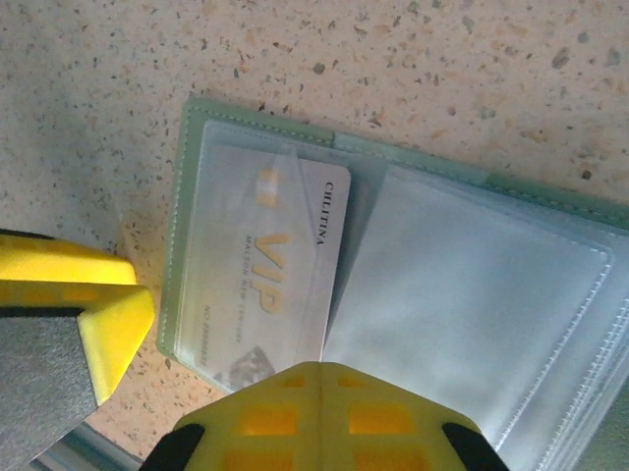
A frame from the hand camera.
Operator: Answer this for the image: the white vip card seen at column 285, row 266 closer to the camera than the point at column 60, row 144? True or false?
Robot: True.
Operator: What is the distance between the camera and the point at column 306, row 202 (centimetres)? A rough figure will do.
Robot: 12 cm.
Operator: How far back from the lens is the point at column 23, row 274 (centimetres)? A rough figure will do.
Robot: 14 cm.
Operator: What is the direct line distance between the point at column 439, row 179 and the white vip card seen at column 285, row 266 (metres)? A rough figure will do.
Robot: 0.06 m.
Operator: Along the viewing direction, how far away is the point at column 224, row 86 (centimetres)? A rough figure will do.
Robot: 13 cm.
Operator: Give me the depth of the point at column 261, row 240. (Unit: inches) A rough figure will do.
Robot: 5 in.
